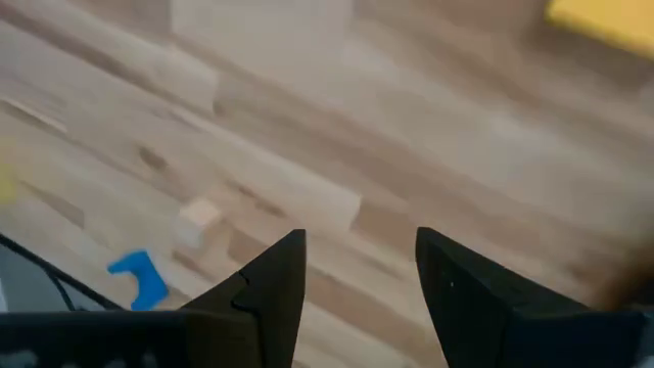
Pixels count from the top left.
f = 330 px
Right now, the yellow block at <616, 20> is 181 millimetres from the gripper tips.
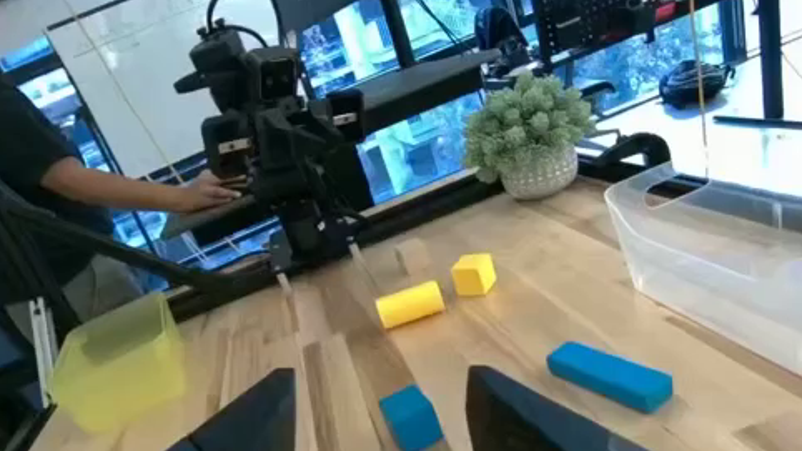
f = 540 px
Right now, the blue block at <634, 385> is 273 millimetres from the gripper tips.
